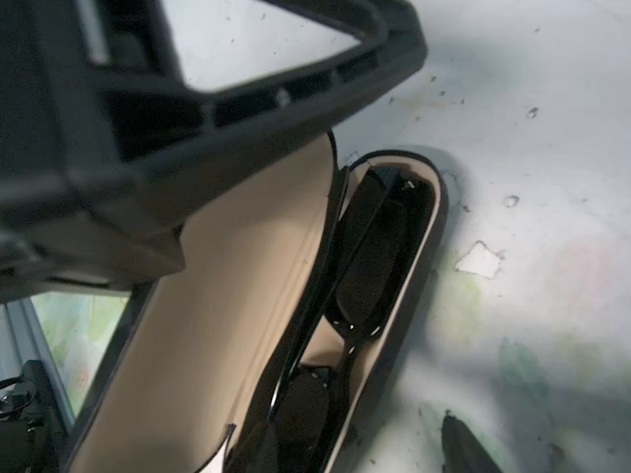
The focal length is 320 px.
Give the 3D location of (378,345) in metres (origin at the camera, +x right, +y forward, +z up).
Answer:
(0.024, 0.116, -0.037)

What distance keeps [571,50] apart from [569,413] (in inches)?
4.98

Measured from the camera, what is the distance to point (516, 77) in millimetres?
130

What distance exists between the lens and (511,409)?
0.100 metres

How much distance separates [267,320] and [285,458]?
0.048 metres

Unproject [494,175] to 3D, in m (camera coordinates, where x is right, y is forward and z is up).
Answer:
(0.073, 0.125, 0.023)

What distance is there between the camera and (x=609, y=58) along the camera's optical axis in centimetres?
11.0

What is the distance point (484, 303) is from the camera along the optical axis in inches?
4.50

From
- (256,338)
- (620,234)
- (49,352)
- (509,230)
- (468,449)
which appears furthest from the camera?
(49,352)

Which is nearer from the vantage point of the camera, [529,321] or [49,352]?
[529,321]

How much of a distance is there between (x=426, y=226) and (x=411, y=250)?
10mm

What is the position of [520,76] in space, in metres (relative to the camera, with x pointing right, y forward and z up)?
(0.087, 0.129, 0.063)

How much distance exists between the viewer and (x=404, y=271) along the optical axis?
0.381ft

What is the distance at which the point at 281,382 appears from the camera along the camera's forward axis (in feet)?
0.424

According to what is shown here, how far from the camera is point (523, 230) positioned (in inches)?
4.43

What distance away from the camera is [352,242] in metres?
0.129

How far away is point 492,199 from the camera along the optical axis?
123mm

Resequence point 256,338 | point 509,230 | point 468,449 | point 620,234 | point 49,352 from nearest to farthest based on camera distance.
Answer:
point 468,449, point 620,234, point 509,230, point 256,338, point 49,352

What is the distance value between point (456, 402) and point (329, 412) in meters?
0.047

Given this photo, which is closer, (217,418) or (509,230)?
(509,230)

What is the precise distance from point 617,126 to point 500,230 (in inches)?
2.01

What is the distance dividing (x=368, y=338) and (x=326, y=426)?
33 mm

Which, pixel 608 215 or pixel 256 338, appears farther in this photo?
pixel 256 338
